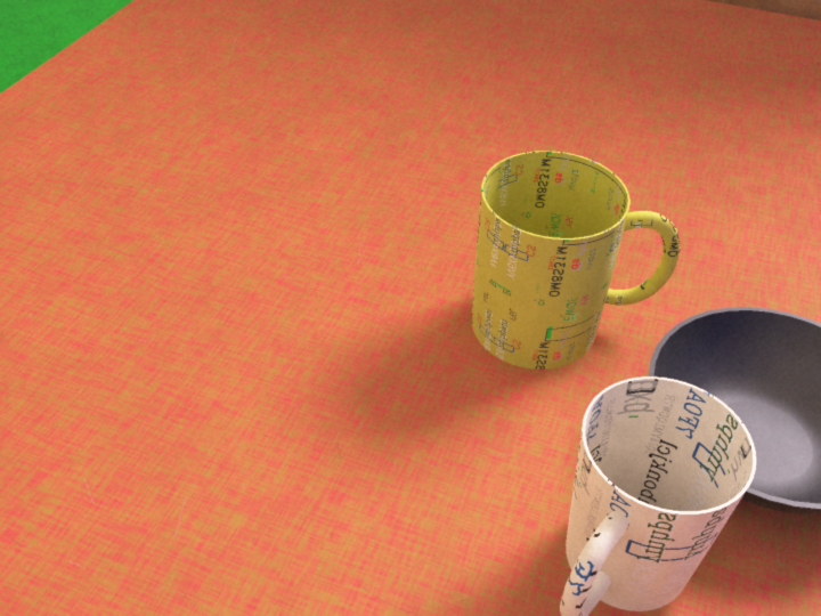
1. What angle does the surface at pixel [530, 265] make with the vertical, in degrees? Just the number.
0
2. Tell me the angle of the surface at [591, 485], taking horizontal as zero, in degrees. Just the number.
87
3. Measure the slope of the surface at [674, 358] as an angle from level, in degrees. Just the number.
59
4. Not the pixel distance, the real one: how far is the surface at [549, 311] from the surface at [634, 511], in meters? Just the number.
0.165
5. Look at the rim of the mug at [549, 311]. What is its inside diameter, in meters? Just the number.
0.083
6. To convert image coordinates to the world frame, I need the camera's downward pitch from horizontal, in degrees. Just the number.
44
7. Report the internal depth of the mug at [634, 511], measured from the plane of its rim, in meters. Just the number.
0.094
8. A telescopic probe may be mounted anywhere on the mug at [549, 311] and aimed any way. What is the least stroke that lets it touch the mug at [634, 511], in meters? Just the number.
0.093
